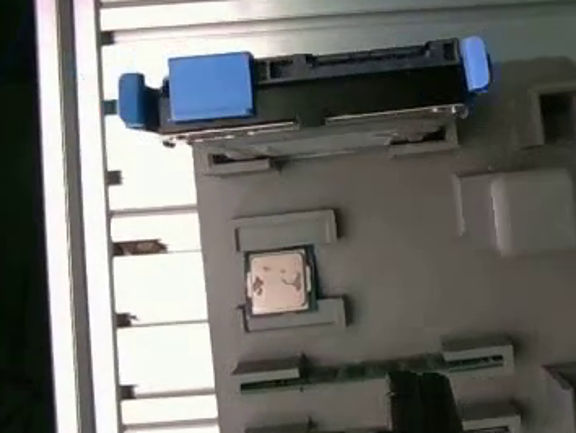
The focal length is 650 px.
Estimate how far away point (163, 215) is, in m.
0.360
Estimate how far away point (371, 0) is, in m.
0.366
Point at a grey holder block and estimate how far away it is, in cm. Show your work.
Pixel: (290, 230)
Endpoints: (235, 236), (336, 226)
Apparent span = sqrt((336 - 235)**2 + (236 - 226)**2) = 101 px
Physical span ~ 5.4 cm
Depth = focal length * physical span / apparent span = 650 * 5.4 / 101 = 34.8 cm
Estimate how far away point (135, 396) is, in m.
0.357
